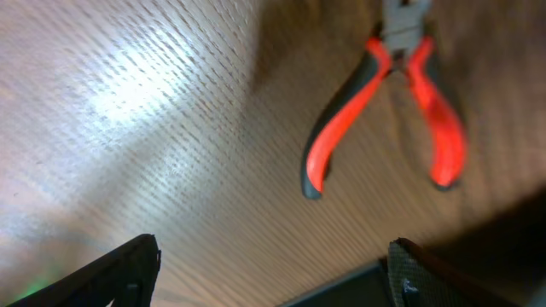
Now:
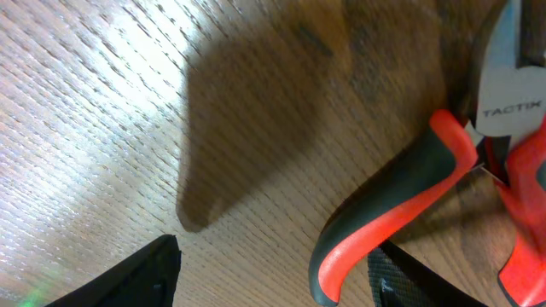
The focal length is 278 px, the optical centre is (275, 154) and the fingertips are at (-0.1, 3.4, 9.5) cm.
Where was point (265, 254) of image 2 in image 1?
[268, 166]
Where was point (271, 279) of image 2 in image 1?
[272, 193]
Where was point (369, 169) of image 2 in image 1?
[335, 86]
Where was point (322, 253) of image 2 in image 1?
[308, 154]
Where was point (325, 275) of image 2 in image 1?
[311, 169]
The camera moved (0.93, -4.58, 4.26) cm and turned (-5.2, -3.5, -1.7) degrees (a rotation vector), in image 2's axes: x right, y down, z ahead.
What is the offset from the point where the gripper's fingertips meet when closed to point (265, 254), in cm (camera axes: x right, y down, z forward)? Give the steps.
Same point in image 1: (268, 166)
Lens distortion: small
Corrected for the turn = (268, 166) rotated by (5.2, 3.5, 1.7) degrees = (285, 141)
Parallax in y = 141 - 254 = -113 px
Pixels from centre = 141 - 154 = -13 px
Depth = (focal length * move down - pixels from centre * move ahead) / parallax = (278 * (-4.58) - (-13) * 4.26) / (-113) = (-1273.24 - (-55.38)) / (-113) = -1217.86 / (-113) = 10.8 cm
Right of the camera = (x - centre x) * depth / focal length = (265 - 275) * 10.8 / 278 = -0.4 cm
Down from the camera = (y - centre y) * depth / focal length = (254 - 154) * 10.8 / 278 = 3.9 cm
From the fingertips = (right, down, depth) - fingertips = (-0.4, 3.9, 10.8) - (-0.1, 3.4, 9.5) = (-0.3, 0.5, 1.3) cm
Would the fingertips close on that exact spot? maybe
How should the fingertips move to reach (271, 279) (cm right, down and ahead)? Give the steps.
Same point in image 1: (272, 193)
Lens distortion: small
Corrected for the turn = (272, 193) rotated by (5.2, 3.5, 1.7) degrees = (288, 168)
Parallax in y = 168 - 279 = -111 px
Pixels from centre = 168 - 154 = 14 px
Depth = (focal length * move down - pixels from centre * move ahead) / parallax = (278 * (-4.58) - 14 * 4.26) / (-111) = (-1273.24 - 59.64) / (-111) = -1332.88 / (-111) = 12.0 cm
Right of the camera = (x - centre x) * depth / focal length = (271 - 275) * 12.0 / 278 = -0.2 cm
Down from the camera = (y - centre y) * depth / focal length = (279 - 154) * 12.0 / 278 = 5.4 cm
From the fingertips = (right, down, depth) - fingertips = (-0.2, 5.4, 12.0) - (-0.1, 3.4, 9.5) = (-0.1, 2.0, 2.5) cm
Would the fingertips close on that exact spot? no
